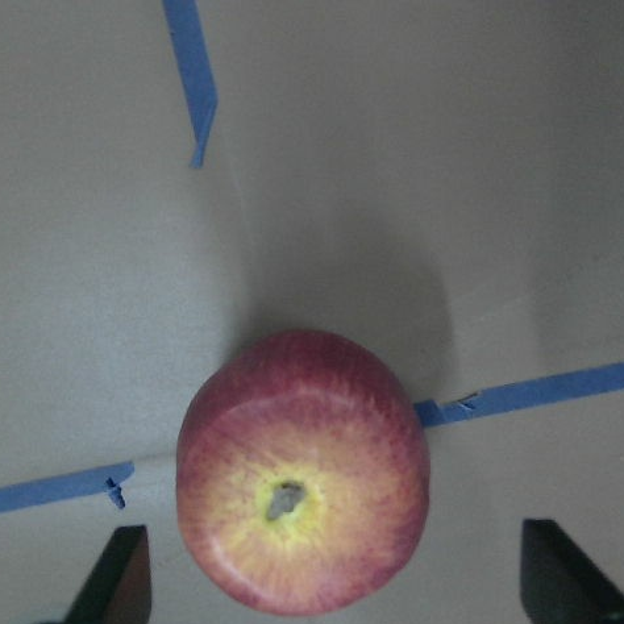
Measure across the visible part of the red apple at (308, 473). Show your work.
True size ≈ 6.7 cm
Edge pixels: (177, 473), (429, 473)
Size in the image = 429 − 177 = 252 px
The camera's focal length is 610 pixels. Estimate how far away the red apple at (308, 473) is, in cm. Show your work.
Depth = focal length × true size ÷ size in the image = 610 × 6.7 ÷ 252 = 16.2 cm
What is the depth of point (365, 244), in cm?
20.0
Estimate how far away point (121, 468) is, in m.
0.22
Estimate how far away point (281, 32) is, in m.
0.19
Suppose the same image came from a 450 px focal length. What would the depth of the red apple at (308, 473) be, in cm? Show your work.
Depth = focal length × true size ÷ size in the image = 450 × 6.7 ÷ 252 = 12.0 cm
